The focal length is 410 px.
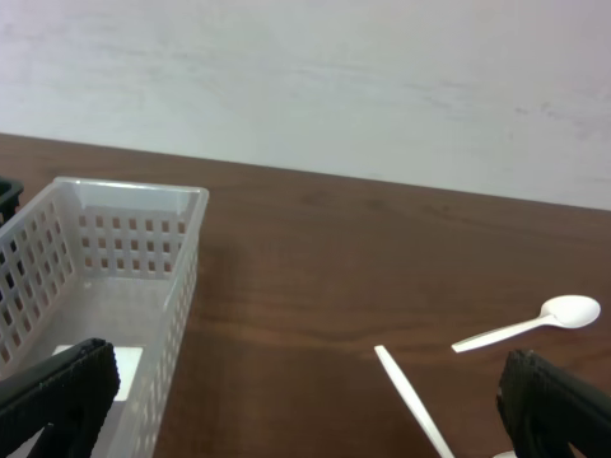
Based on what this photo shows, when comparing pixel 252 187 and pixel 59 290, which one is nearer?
pixel 59 290

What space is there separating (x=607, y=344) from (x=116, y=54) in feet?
2.13

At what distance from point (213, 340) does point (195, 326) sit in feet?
0.07

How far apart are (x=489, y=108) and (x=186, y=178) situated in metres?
0.43

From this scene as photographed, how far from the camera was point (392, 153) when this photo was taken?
0.61m

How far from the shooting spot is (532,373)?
0.09 m

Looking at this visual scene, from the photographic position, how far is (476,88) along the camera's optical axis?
55.2cm

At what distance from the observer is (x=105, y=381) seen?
97 mm

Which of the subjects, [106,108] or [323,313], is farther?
[106,108]

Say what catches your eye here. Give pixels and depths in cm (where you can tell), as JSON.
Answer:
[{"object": "spoon handle", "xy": [410, 402], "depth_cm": 29.6}, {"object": "white basket", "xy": [176, 272]}]

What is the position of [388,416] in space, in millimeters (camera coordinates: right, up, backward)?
(58, -130, -285)

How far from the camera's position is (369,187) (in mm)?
604

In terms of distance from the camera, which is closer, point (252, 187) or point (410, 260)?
point (410, 260)

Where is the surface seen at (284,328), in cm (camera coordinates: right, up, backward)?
(-1.8, -8.3, -34.5)

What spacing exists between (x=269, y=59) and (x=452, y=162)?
30.1 cm

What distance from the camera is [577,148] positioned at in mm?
589

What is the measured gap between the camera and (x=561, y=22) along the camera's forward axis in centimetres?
50.6

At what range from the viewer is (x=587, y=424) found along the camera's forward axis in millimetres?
70
